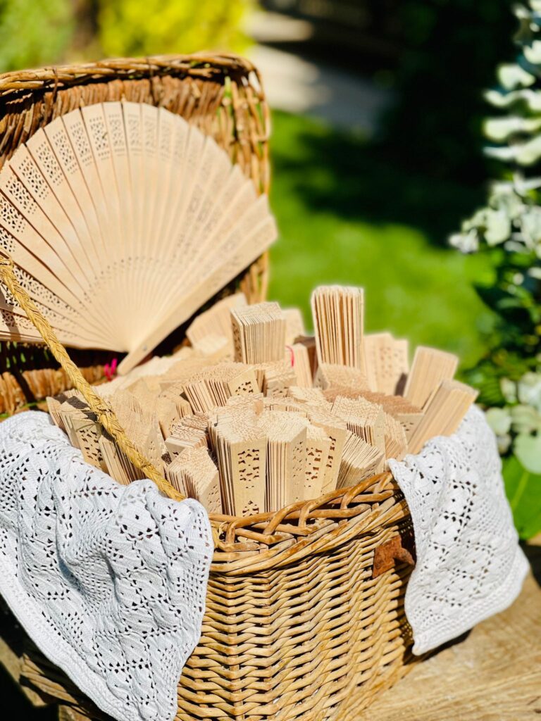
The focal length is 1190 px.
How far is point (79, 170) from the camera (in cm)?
124.0
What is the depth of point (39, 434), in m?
1.122
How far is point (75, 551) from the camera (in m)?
1.043
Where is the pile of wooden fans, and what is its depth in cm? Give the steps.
Position in the image: (272, 403)
Edge pixels: (65, 429), (472, 389)
Size in pixels = sqrt((472 - 65)^2 + (429 - 389)^2) = 409 px
Real size ≈ 40.0 cm
Distance from the camera = focal length * real size / size in pixels = 1190 * 40.0 / 409 = 116.4 cm
